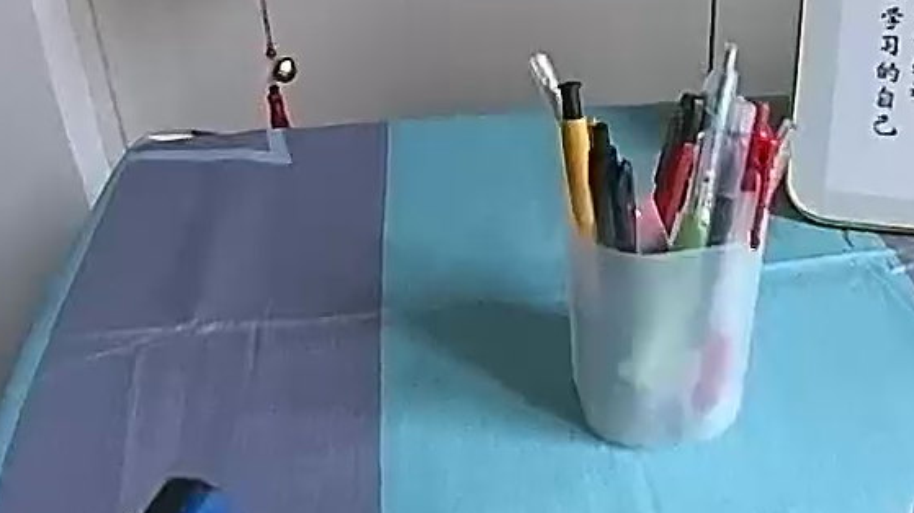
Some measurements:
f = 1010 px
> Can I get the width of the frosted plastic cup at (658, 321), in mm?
68 mm.
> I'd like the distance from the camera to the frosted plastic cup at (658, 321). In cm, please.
35.1 cm.
